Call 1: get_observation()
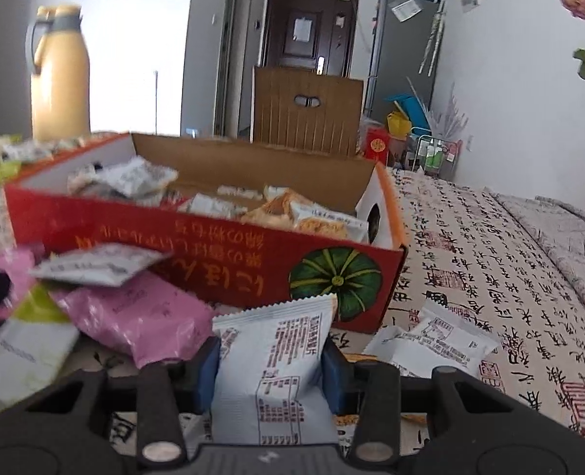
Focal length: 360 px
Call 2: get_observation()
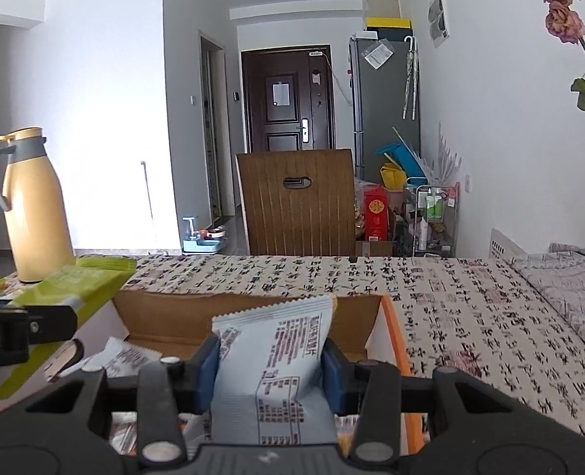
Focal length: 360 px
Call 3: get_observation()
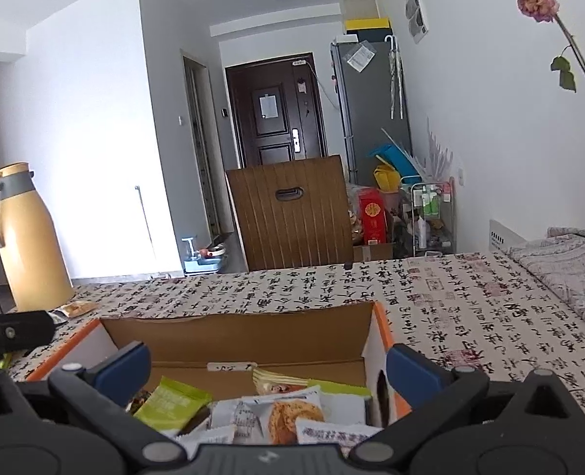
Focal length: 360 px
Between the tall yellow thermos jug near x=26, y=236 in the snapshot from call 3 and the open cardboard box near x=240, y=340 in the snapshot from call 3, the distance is 51.0 centimetres.
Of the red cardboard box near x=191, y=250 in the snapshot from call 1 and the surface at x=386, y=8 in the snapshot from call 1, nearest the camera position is the red cardboard box near x=191, y=250 in the snapshot from call 1.
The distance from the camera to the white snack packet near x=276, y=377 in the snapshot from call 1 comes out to 11.6 centimetres.
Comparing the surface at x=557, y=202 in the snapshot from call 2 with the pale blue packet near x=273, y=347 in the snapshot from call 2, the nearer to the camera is the pale blue packet near x=273, y=347 in the snapshot from call 2.
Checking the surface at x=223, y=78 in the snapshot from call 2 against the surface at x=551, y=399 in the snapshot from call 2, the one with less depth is the surface at x=551, y=399 in the snapshot from call 2.
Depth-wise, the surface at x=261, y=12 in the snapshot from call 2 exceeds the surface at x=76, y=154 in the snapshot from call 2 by 121.4 centimetres.
